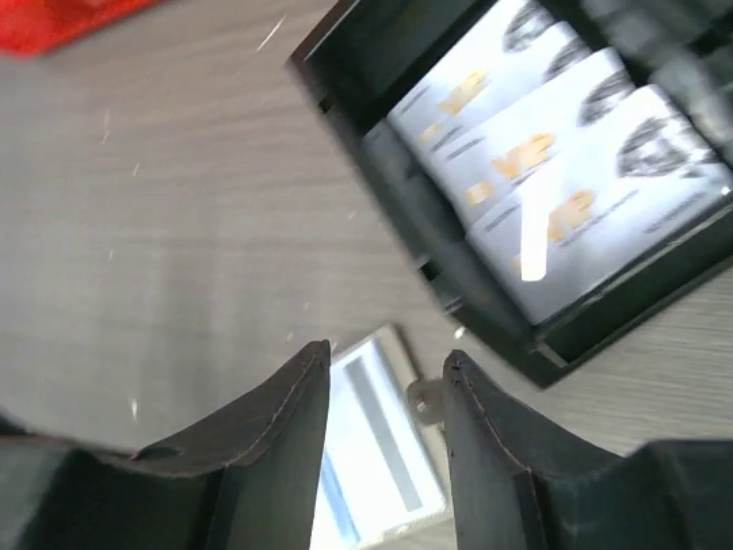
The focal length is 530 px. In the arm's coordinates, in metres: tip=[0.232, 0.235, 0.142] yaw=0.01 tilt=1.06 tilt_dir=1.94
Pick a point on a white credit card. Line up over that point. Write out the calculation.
White credit card: at (492, 159)
Where the gripper would land: (525, 352)
Offset right in the picture ≈ -0.005 m
Offset up in the picture ≈ 0.087 m
Picture right, in the arm's axes = (cos(yaw), sin(yaw)) = (cos(0.01), sin(0.01)) = (1.000, 0.010)
Picture up, in the arm's axes = (-sin(yaw), cos(yaw)) = (-0.010, 1.000)
Move = offset right × picture right + offset up × picture up = -0.005 × (1.000, 0.010) + 0.087 × (-0.010, 1.000) = (-0.006, 0.087) m
Target = tip + move = (0.232, 0.235) + (-0.006, 0.087) = (0.226, 0.322) m
Length of the move = √((-0.006)² + 0.087²) = 0.087 m
Lined up to begin with (within 0.02 m)? 0.087 ≥ 0.02, so no
